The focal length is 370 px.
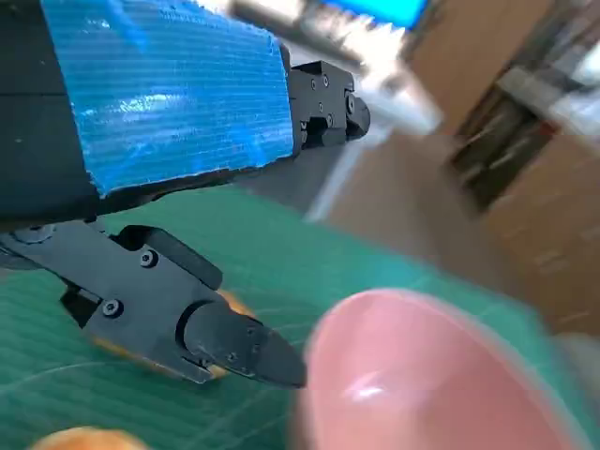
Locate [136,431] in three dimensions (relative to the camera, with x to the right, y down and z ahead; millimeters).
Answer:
(-99, 124, 221)

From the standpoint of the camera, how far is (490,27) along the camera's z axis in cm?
295.0

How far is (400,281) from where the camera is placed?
44.4 centimetres

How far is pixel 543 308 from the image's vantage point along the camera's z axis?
1874 mm

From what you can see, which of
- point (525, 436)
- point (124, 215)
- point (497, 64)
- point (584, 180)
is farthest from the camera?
point (497, 64)

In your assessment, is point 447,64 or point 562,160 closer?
point 562,160

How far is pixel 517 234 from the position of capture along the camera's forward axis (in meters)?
2.23

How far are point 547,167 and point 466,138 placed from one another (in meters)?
1.06

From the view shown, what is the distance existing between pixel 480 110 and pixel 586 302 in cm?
197.7

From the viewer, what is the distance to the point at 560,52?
261.8cm

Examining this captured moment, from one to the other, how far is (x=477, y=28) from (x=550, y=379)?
3383 millimetres

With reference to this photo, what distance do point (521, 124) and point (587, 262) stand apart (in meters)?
1.25

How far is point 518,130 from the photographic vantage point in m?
2.61

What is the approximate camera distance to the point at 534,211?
2178 millimetres

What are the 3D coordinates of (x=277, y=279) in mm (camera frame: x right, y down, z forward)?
(-22, 52, 365)

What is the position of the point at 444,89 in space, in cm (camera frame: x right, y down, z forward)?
(131.8, -124.5, 329.9)

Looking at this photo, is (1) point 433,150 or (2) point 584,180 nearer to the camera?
(2) point 584,180

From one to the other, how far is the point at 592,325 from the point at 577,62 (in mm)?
1857

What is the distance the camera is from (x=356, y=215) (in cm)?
189.2

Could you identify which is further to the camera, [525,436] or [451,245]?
[451,245]

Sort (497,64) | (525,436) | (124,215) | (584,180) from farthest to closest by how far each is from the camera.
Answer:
(497,64) → (584,180) → (124,215) → (525,436)

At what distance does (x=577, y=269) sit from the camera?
1795 mm

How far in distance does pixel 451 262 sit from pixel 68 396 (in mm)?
1920
